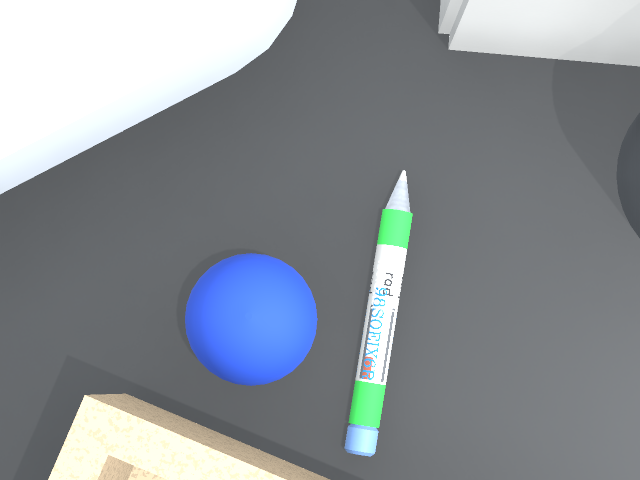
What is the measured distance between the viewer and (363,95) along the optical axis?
415 millimetres

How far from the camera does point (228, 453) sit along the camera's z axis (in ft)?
1.093

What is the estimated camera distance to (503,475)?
15.88 inches

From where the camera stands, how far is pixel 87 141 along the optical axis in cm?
40.4

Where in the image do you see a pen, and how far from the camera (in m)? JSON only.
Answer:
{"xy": [380, 322], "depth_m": 0.399}

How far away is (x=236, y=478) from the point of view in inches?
12.84

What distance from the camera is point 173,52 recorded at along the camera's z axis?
0.378 metres

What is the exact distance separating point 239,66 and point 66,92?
0.174ft

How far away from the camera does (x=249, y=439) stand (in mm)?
404

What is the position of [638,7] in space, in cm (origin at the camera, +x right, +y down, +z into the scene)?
(8.4, -6.1, 35.7)

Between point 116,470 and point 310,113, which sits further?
point 310,113

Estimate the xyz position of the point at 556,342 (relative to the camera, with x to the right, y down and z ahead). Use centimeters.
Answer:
(7.1, 3.1, 40.8)

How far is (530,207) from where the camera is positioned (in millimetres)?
412

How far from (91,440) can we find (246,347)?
5.9 centimetres

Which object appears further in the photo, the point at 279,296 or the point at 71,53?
the point at 71,53

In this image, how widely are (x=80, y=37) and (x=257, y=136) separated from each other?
0.062 metres

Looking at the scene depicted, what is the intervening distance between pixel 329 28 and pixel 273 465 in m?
0.139

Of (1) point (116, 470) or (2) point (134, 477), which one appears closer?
(1) point (116, 470)
